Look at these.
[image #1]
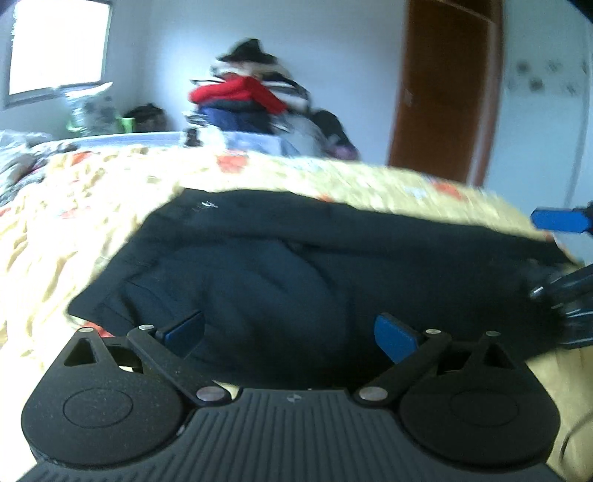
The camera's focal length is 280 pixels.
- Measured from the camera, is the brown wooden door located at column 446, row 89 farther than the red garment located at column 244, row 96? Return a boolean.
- true
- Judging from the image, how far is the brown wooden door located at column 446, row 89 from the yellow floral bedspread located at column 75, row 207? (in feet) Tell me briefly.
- Roughly 8.9 ft.
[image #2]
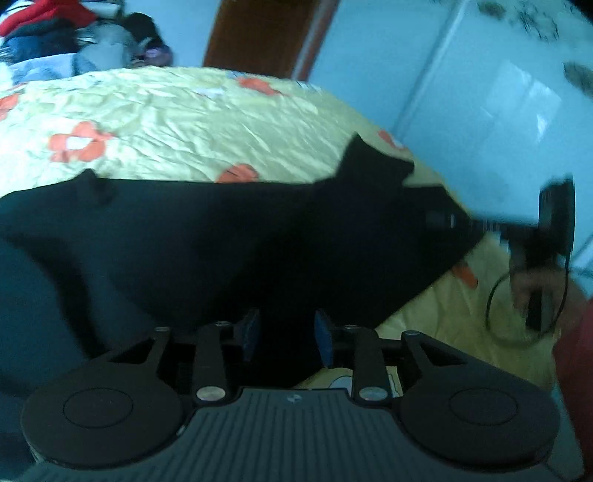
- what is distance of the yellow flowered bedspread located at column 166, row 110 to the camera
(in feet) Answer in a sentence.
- It's roughly 1.1 ft from the lens.
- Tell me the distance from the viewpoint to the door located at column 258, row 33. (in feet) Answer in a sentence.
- I'd say 5.9 ft.
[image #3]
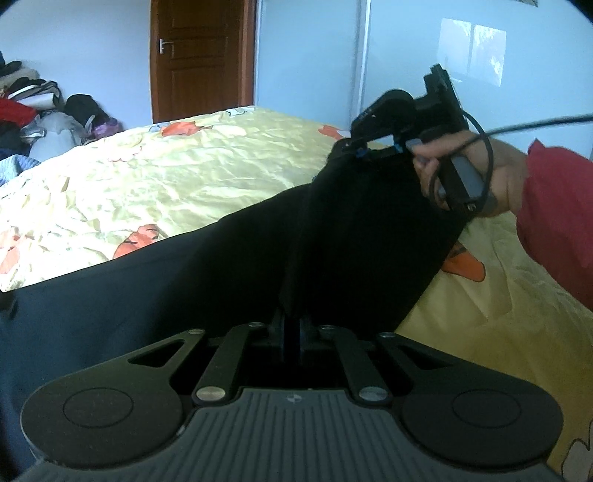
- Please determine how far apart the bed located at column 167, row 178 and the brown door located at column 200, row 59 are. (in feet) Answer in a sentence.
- I'd say 7.3 ft.
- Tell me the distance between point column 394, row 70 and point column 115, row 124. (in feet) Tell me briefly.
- 6.3 ft or so.
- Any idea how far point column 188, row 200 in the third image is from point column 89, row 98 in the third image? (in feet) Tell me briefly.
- Approximately 7.1 ft.
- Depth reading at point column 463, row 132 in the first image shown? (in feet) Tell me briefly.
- Somewhere near 6.8 ft.
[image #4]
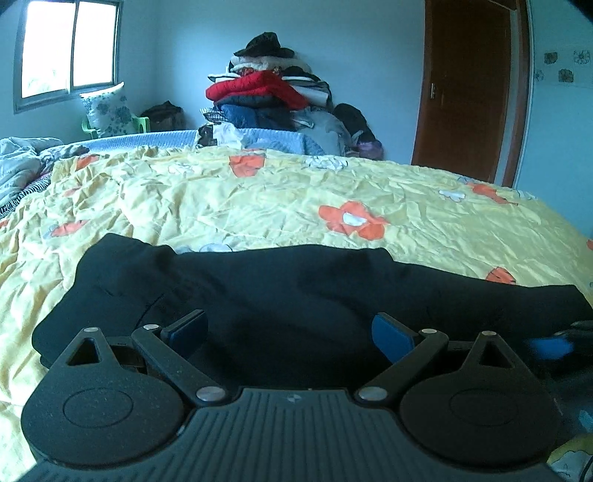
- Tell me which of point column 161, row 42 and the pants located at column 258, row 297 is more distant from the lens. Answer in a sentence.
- The farther one is point column 161, row 42.
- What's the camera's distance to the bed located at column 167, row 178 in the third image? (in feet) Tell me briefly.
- Approximately 1.0 ft.
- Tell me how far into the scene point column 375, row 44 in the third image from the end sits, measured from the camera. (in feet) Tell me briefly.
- Approximately 3.0 ft.
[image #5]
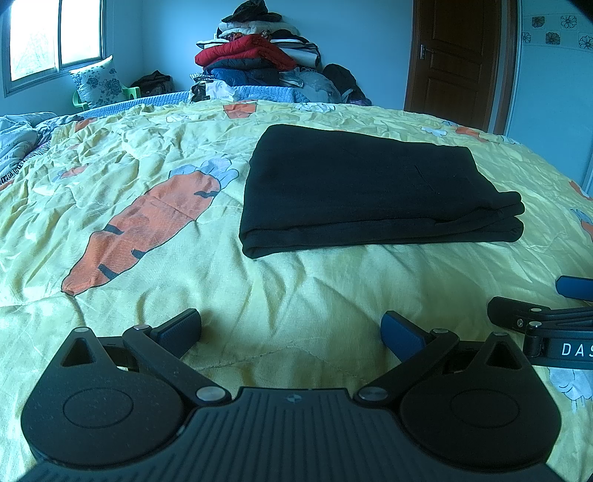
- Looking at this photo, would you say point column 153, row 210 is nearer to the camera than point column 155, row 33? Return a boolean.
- true
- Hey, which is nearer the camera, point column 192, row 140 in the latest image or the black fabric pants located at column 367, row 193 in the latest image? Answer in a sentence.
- I'd say the black fabric pants located at column 367, row 193 in the latest image.
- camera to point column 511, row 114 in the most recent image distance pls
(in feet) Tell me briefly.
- 3.3 ft.
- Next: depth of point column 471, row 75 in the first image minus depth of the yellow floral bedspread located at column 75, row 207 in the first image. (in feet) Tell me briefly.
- 4.7 ft farther.
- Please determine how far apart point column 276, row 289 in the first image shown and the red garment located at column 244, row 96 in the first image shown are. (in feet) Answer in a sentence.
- The distance is about 5.7 ft.
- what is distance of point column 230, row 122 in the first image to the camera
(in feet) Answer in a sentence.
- It's roughly 5.4 ft from the lens.
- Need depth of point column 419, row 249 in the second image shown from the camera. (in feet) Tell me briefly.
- Depth: 1.0 ft.
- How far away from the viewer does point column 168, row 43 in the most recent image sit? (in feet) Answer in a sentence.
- Its depth is about 6.4 ft.
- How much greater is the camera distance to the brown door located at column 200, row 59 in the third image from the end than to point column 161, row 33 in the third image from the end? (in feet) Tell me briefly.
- Just about 1.1 ft.
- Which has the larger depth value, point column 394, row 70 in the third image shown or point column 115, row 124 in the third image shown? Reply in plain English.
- Looks like point column 115, row 124 in the third image shown.
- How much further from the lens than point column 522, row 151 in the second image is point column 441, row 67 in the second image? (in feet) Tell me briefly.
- 0.5 ft farther.
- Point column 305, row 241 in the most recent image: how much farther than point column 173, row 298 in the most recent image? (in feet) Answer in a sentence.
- Point column 305, row 241 in the most recent image is 0.1 ft farther back.
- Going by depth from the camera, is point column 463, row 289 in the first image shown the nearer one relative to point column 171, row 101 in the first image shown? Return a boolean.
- true
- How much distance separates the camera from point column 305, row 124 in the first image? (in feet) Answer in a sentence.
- The depth is 6.5 ft.
